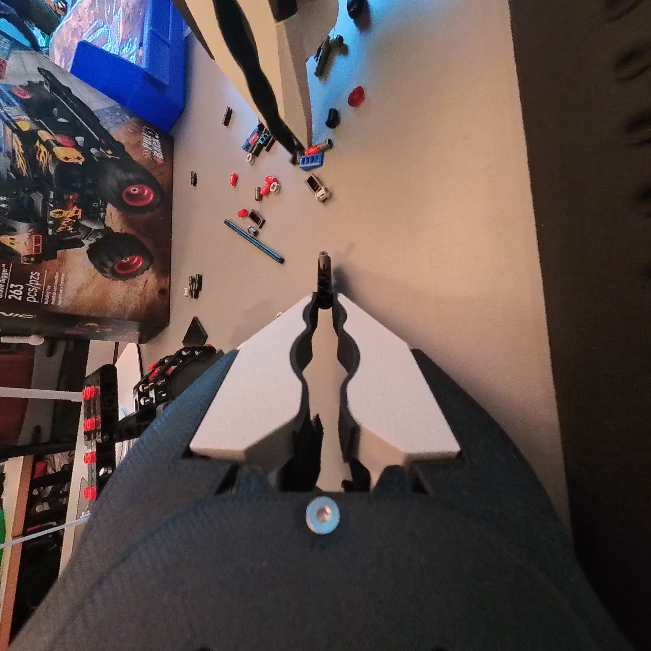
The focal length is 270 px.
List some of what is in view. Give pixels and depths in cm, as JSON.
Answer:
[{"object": "printed set box", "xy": [84, 211], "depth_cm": 27.0}, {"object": "black beam", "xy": [324, 278], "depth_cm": 14.9}]

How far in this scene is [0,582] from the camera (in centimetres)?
116.8

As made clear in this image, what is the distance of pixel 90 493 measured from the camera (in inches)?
5.19

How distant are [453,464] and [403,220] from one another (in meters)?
0.120

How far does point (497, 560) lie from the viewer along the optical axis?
0.143 ft

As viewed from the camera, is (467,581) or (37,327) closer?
(467,581)

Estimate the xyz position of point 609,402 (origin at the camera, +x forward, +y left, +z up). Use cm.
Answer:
(7.8, -8.1, -2.2)

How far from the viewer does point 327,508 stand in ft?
0.168

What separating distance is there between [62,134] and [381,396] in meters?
0.396

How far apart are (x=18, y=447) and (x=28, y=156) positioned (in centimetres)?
130.7

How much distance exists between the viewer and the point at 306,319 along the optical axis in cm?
11.3

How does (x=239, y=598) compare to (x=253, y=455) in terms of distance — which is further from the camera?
(x=253, y=455)

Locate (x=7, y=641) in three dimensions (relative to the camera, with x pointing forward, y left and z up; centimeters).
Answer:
(108.9, 126.7, -126.0)

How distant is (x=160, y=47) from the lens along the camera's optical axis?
32.6 cm

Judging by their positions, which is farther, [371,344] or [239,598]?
[371,344]

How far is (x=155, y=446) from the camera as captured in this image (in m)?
0.065

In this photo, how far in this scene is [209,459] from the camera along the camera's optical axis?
62 millimetres
